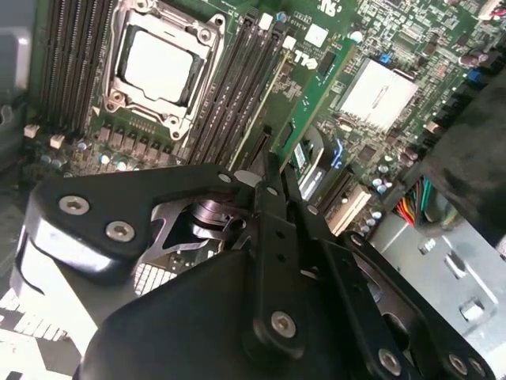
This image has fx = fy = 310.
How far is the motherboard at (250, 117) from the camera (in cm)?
25.0
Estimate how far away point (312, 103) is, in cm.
15.4
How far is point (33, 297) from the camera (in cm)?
8.1
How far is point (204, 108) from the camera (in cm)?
25.1
